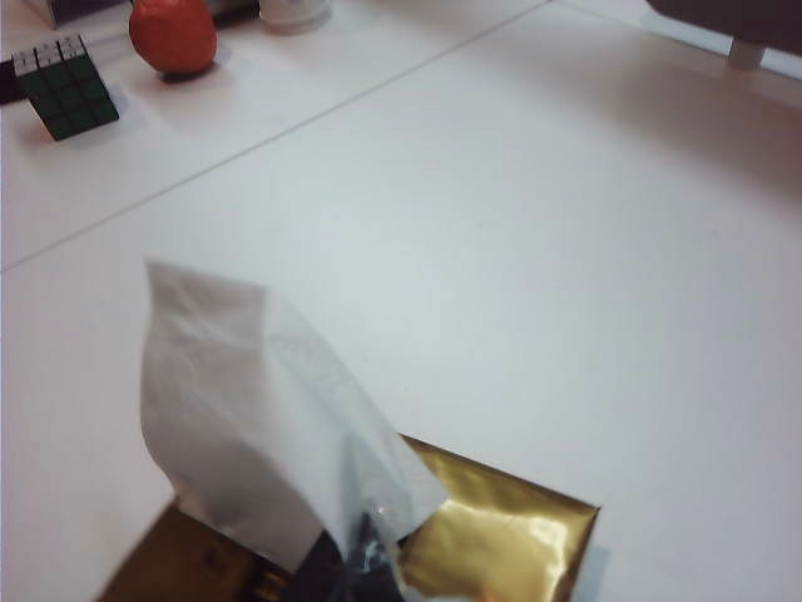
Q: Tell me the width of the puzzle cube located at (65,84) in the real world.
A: 5.9 centimetres
